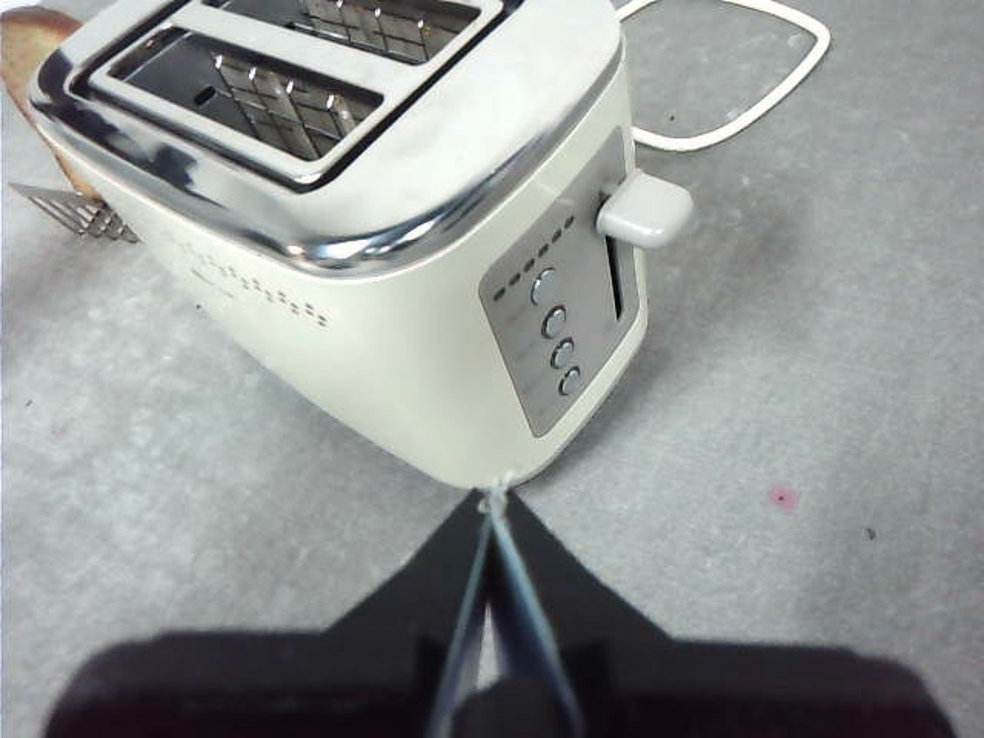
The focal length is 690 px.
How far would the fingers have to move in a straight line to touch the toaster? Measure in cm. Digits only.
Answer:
11.3
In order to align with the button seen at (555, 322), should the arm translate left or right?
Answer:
right
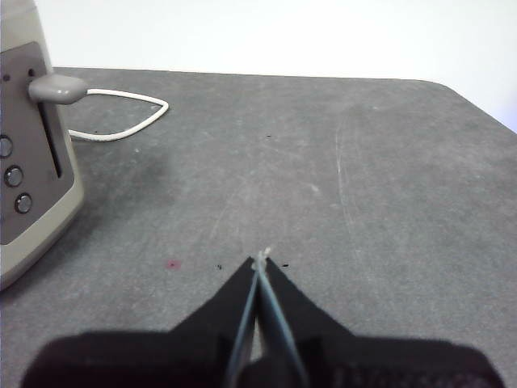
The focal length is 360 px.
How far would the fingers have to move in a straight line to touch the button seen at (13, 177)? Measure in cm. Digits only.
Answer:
19.1
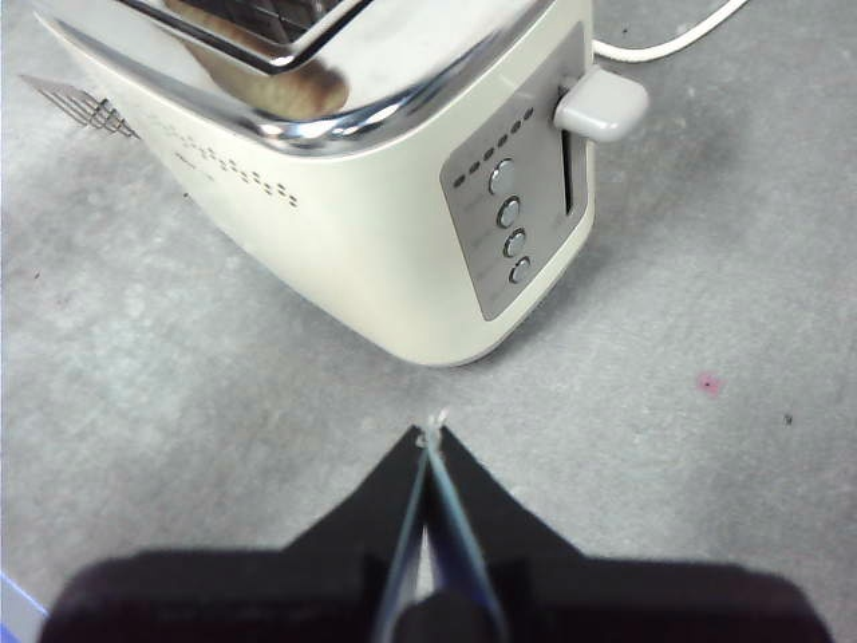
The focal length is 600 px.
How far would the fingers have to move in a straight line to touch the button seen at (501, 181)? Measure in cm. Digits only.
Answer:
12.9
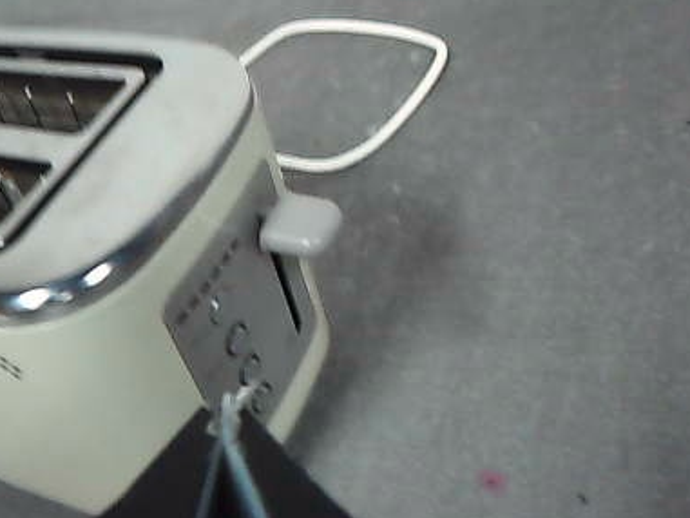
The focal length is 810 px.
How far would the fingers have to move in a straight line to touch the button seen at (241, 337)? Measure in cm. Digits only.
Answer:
19.6
